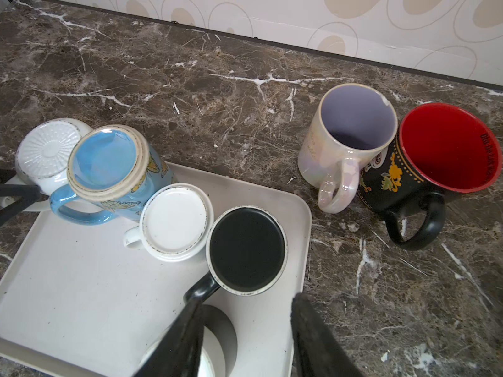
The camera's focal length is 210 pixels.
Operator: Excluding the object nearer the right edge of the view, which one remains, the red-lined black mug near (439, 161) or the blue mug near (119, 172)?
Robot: the blue mug
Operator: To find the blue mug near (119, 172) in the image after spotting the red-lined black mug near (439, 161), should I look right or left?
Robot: left
